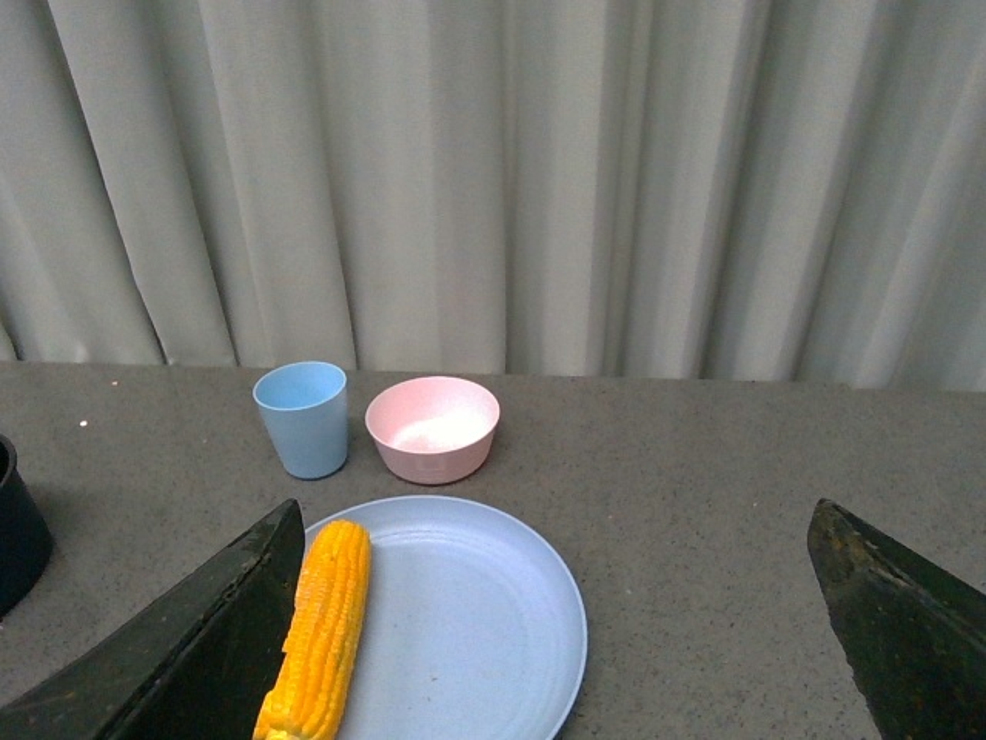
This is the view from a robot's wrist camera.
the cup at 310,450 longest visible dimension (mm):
102
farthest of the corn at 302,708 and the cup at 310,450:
cup
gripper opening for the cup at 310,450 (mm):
65
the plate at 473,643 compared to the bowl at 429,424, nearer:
plate
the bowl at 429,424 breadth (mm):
112
